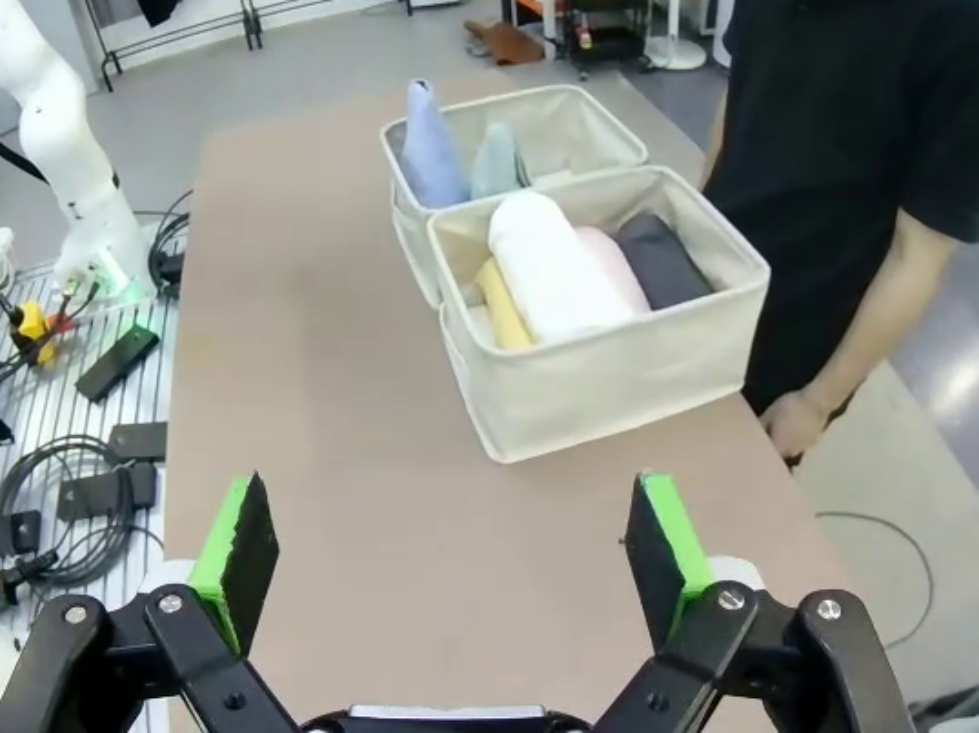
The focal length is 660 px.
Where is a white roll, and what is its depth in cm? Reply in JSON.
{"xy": [568, 301], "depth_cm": 56.3}
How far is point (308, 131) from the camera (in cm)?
113.2
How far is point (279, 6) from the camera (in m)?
3.96
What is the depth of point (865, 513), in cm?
136.7
